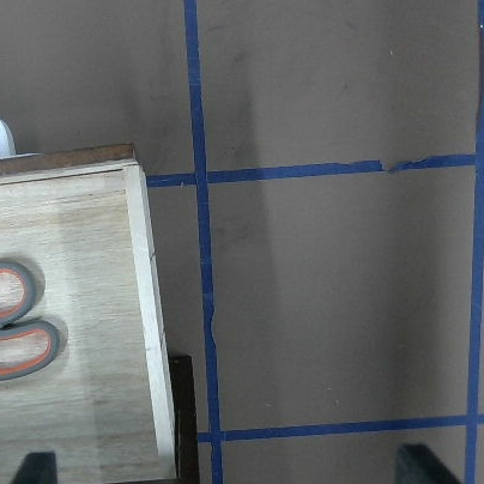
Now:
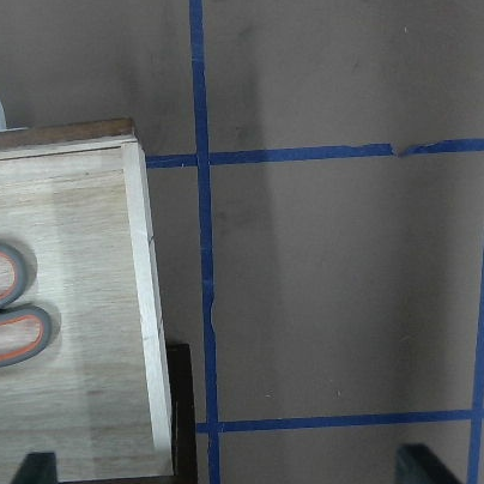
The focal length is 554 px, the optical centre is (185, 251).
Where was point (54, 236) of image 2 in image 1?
[61, 254]
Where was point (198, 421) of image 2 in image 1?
[200, 430]
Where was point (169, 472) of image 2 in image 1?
[172, 476]
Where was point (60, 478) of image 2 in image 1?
[68, 483]
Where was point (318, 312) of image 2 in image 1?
[314, 322]
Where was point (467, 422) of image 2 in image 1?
[463, 428]
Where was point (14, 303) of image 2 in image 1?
[24, 318]
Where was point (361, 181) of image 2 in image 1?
[353, 196]
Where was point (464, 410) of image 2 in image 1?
[459, 416]
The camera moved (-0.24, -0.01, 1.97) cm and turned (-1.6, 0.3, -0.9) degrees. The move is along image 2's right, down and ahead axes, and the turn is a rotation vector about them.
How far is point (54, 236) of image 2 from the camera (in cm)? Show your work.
Same point in image 1: (61, 254)
Lens distortion: small
Corrected for the turn = (61, 254) rotated by (1.6, -0.3, 0.9) degrees = (58, 237)
Parallax in x = 58 - 54 = 4 px, too small to triangulate
Depth ~ 35.0 cm
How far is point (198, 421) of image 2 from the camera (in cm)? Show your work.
Same point in image 1: (200, 430)
Lens distortion: small
Corrected for the turn = (200, 430) rotated by (1.6, -0.3, 0.9) degrees = (194, 413)
Parallax in y = 413 - 421 = -8 px, too small to triangulate
Depth ~ 50.0 cm
